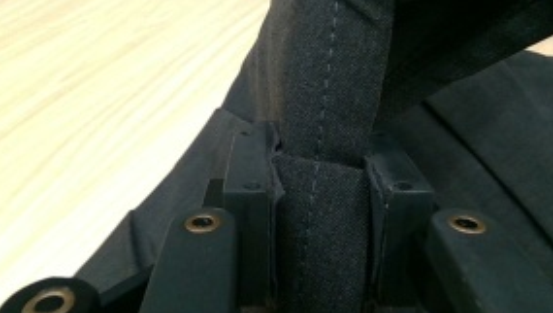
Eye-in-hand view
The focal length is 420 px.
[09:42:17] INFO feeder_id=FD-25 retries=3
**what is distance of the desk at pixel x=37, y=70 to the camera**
33.8 cm.

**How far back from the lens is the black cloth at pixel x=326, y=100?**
9.0 cm.

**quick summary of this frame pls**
A black gripper has a stitched section of dark fabric between its fingers, over a light wood-grain surface.

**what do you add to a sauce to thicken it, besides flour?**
Cornstarch slurry

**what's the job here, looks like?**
Gripping or handling dark fabric

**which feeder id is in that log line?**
The feeder id is FD-25.

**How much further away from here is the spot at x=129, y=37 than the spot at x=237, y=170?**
26.4 cm.

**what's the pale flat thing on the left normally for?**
It looks like a tabletop, normally used for working on or putting things on.

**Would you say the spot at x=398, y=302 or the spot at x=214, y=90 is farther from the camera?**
The spot at x=214, y=90.

